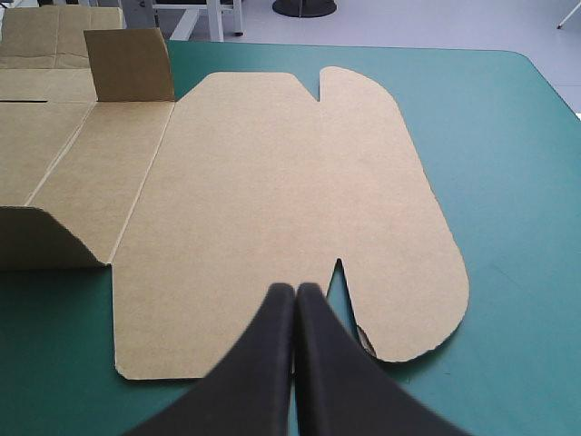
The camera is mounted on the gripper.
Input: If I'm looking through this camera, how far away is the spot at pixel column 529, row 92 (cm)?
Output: ~60.5 cm
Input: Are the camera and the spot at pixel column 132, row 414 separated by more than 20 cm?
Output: yes
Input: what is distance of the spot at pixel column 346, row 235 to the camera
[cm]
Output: ~38.1 cm
